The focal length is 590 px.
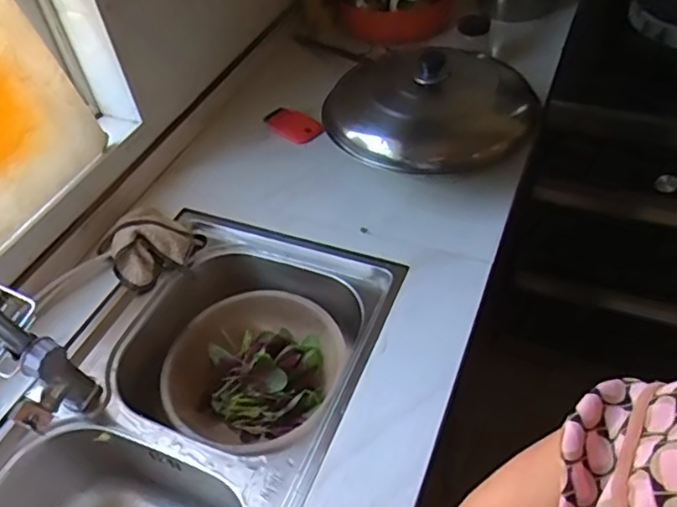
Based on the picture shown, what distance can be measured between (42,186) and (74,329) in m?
0.20

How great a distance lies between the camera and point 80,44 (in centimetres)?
88.7

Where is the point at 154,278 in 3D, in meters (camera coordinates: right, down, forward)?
(-0.271, 0.036, 0.859)

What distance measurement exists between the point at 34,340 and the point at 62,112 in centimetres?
36.1

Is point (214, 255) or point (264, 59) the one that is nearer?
point (214, 255)

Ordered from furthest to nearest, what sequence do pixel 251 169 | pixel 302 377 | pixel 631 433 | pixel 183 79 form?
pixel 183 79 → pixel 251 169 → pixel 302 377 → pixel 631 433

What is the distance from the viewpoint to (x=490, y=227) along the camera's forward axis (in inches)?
33.48

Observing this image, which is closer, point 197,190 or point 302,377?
point 302,377

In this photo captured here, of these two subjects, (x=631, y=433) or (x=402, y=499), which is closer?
(x=631, y=433)

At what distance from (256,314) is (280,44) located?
25.78 inches

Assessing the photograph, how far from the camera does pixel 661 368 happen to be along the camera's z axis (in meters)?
1.36

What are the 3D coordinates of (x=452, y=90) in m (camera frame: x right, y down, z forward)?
(0.169, -0.243, 0.874)

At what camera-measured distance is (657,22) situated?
1041mm

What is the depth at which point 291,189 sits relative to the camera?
3.042ft

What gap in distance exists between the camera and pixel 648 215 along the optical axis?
3.584 ft

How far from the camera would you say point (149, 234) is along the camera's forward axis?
86.3 centimetres

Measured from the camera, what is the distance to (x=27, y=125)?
0.77 meters

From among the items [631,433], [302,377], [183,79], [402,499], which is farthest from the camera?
[183,79]

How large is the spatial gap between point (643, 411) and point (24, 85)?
795mm

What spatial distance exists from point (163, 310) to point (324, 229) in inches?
10.79

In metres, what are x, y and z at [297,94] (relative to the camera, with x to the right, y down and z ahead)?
(-0.093, -0.358, 1.312)

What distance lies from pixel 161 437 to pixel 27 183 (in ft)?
1.27

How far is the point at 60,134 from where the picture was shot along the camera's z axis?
81.9cm
